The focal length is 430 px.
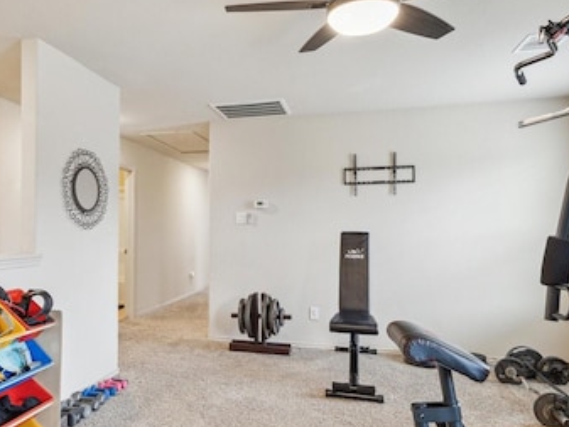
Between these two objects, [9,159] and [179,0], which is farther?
[9,159]

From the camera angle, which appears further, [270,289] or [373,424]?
[270,289]

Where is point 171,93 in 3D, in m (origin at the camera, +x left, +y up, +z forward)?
(1.03, 1.05, 3.76)

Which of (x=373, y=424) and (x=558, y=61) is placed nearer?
(x=373, y=424)

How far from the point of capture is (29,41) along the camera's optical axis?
2537 millimetres

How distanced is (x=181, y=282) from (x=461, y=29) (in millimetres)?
5901

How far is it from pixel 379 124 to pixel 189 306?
12.9 ft

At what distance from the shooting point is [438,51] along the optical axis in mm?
3188

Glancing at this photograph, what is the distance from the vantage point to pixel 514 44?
313 cm

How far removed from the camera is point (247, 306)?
14.0 feet

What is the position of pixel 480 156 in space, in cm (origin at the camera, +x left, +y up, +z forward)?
(-179, 53, 457)

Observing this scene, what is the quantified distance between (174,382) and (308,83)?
2667 millimetres

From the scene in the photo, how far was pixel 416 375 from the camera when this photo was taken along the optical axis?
390 cm

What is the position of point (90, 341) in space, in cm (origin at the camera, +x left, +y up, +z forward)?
(148, -98, 305)

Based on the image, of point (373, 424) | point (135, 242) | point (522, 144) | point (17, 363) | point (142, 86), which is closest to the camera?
point (17, 363)

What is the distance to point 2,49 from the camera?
2642mm

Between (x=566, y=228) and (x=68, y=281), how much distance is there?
2.82 metres

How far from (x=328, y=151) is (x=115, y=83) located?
2.28m

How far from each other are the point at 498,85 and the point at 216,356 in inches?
134

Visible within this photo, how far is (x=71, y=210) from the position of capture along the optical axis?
2.87 meters

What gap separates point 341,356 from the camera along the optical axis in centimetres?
431

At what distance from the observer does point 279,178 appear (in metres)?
4.75

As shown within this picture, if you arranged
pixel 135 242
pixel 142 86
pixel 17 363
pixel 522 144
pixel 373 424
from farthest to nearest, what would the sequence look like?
pixel 135 242, pixel 522 144, pixel 142 86, pixel 373 424, pixel 17 363
